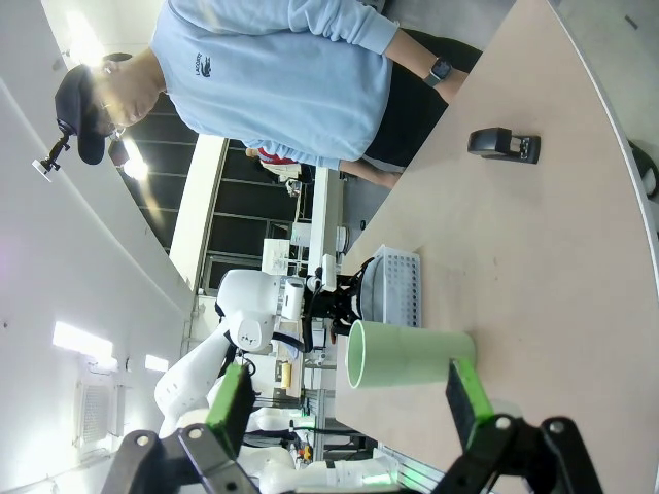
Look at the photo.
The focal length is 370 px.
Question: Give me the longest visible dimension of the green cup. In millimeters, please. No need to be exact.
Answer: 176 mm

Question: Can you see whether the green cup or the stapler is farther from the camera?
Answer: the green cup

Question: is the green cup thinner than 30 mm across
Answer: no

